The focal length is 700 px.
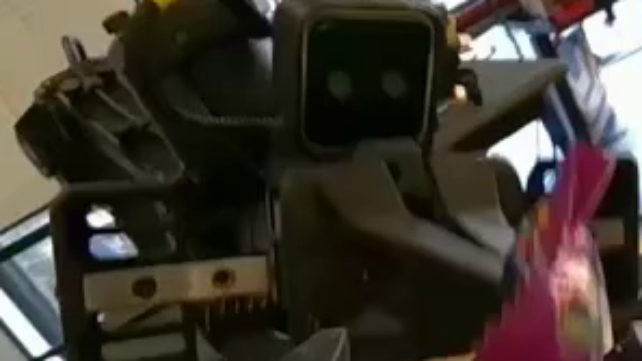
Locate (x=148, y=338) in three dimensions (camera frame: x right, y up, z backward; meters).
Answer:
(-0.048, -0.045, -0.205)

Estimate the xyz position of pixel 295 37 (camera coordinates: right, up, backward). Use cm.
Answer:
(-0.7, 4.4, -22.6)

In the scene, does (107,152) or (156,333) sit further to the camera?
(107,152)

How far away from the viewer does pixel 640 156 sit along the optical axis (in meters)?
2.933

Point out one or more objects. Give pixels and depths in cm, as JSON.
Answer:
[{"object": "packet", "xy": [554, 355], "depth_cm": 9.6}]

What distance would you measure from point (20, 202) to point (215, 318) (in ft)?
10.803

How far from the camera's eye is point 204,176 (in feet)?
0.912

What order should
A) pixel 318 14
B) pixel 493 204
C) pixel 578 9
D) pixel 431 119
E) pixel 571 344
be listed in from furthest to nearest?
pixel 578 9 → pixel 431 119 → pixel 318 14 → pixel 493 204 → pixel 571 344

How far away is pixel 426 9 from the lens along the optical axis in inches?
9.03

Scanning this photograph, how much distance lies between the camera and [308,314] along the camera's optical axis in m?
0.189

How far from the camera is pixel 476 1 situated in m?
2.739

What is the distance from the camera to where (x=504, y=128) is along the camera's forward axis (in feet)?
3.247

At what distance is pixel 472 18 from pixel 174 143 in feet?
8.559

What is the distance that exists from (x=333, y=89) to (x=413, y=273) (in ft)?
0.278

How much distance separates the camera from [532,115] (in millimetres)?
1008

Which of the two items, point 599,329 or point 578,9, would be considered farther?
point 578,9

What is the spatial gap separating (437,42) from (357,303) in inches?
3.69

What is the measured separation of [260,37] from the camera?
0.287 m
